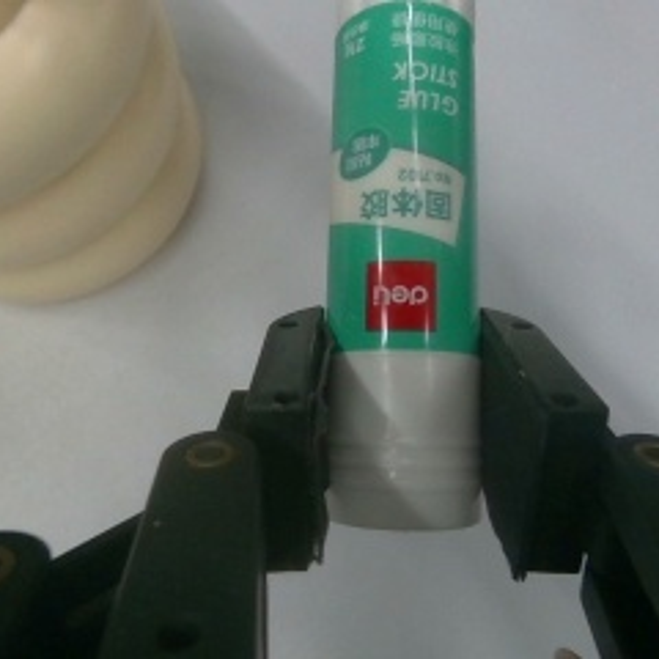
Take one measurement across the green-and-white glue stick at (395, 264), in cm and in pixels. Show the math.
Actual span ≈ 2.3 cm
Edge pixels: (330, 265), (473, 264)
Span in pixels = sqrt((473 - 330)^2 + (265 - 264)^2) = 143 px
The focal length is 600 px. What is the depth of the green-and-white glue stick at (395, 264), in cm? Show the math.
Distance = focal length * actual span / span in pixels = 600 * 2.3 / 143 = 9.7 cm
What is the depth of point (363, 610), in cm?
18.1
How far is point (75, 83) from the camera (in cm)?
11.6
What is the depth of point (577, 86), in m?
0.223
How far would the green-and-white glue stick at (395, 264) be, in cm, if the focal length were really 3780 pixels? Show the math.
Distance = focal length * actual span / span in pixels = 3780 * 2.3 / 143 = 60.8 cm
